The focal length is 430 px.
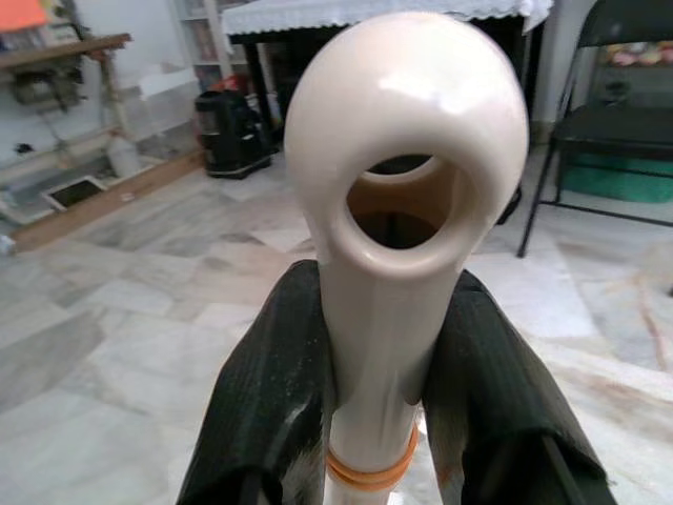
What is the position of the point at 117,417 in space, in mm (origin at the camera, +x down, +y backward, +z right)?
(383, -986, -518)

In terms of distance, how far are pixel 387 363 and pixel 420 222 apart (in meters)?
0.02

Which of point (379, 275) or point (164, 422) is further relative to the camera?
point (164, 422)

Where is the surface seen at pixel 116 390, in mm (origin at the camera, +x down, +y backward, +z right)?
(344, -1054, -556)

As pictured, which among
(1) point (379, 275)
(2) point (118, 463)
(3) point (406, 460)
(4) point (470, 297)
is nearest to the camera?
(1) point (379, 275)

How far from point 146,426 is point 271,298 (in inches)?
40.97

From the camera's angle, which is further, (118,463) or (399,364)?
(118,463)

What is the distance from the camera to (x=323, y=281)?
0.07 metres

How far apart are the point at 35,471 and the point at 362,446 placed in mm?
1114

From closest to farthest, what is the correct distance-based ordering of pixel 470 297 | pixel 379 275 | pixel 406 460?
pixel 379 275 < pixel 470 297 < pixel 406 460

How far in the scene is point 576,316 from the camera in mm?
1107

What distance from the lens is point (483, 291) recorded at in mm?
100

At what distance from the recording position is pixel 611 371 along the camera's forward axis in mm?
968

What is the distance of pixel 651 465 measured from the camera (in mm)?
809

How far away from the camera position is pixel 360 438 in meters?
0.09

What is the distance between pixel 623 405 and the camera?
90.3 centimetres

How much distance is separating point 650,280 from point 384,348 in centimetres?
142.2

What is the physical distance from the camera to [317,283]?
0.08m

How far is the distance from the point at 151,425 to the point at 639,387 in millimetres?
1081

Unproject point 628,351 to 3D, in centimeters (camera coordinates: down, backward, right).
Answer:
(23.6, -100.4, 67.7)

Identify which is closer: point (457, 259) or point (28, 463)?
point (457, 259)

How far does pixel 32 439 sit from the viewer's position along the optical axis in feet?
3.15

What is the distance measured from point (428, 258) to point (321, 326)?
2.3 cm
